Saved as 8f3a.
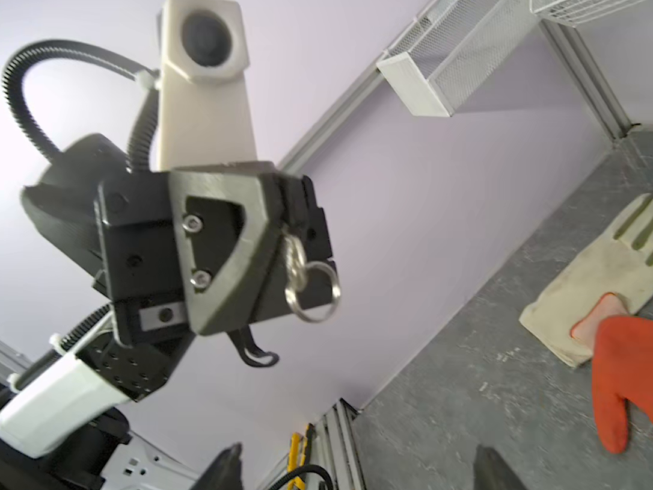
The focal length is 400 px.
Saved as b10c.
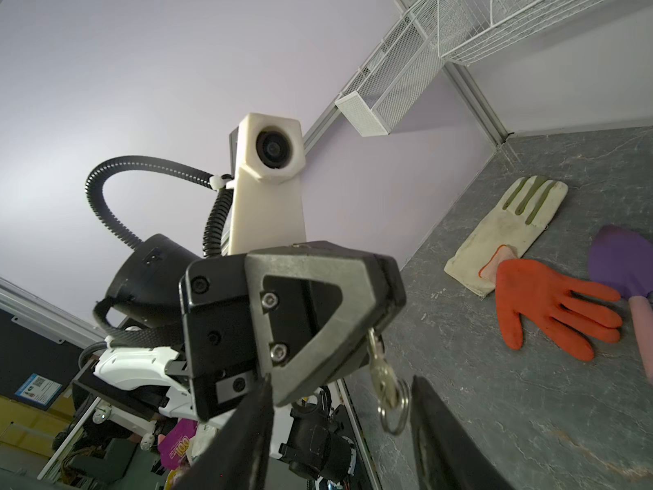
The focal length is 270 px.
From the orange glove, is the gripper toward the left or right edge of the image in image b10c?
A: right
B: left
B
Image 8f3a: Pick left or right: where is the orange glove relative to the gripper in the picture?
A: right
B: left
A
